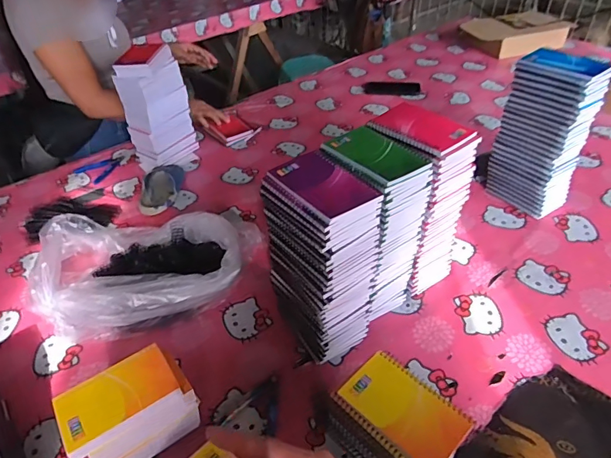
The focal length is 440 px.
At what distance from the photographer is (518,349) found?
68.3cm

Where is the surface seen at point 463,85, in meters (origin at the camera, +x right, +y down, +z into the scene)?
(0.526, -0.478, 1.471)

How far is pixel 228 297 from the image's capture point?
31.02 inches

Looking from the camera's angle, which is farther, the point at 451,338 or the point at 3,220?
the point at 3,220

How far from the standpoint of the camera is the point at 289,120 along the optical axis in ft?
4.303

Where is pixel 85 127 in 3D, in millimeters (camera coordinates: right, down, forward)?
(-707, -327, 1418)

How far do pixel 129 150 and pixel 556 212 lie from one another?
1.055 m

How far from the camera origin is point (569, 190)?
0.935 metres

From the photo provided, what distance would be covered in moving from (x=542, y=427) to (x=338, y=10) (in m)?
2.582

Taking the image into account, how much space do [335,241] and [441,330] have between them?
1.028 ft

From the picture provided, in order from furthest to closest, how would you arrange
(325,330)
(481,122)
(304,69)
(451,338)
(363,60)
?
(304,69)
(363,60)
(481,122)
(451,338)
(325,330)

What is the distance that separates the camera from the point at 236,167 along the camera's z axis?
1.112 metres

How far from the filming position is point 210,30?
227.1 centimetres

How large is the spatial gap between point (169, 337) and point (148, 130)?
21.85 inches

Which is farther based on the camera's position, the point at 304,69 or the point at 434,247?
the point at 304,69

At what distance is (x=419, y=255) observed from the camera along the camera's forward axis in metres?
0.703

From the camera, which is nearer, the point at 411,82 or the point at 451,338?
the point at 451,338

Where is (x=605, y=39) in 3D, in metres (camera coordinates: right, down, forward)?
(1.180, -0.745, 1.744)

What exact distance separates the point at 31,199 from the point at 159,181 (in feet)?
1.028

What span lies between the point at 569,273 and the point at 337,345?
451 mm

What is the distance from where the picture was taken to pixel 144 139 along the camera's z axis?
1.085 meters

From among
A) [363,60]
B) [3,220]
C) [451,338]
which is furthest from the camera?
[363,60]

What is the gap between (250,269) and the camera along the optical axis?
0.826m
